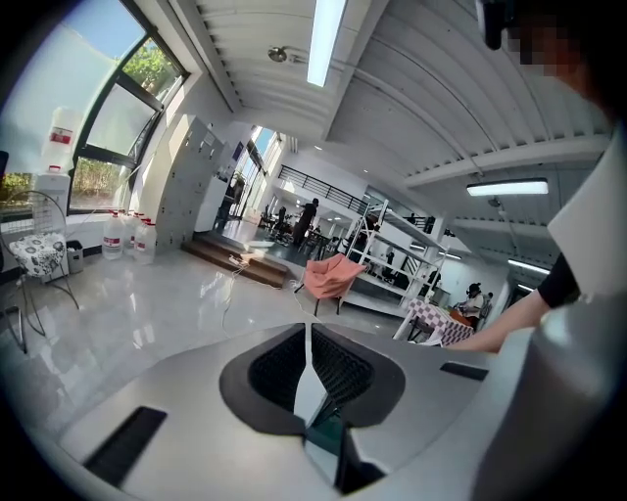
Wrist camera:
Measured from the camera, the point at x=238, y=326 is 122 cm away.
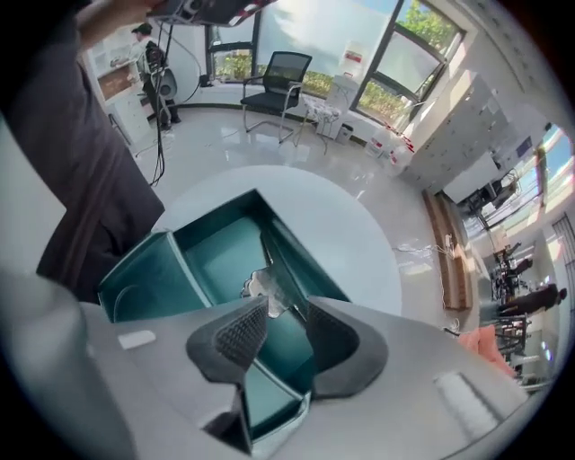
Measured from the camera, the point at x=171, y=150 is 124 cm away.
